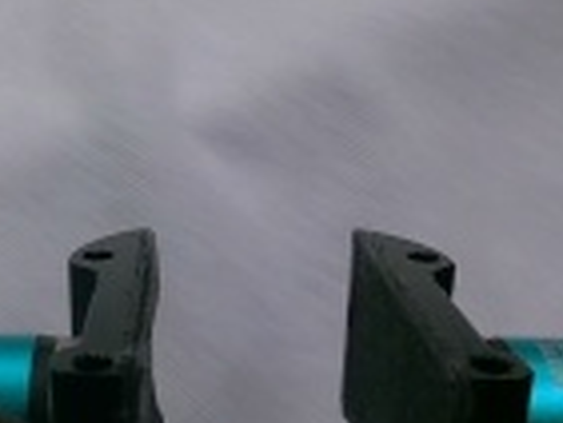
point x=525, y=393 observed depth (centimetres):
7.6
point x=21, y=321 camera distance (centimetres):
16.5
direct distance point x=561, y=421–point x=525, y=393 (centimetres):
0.8
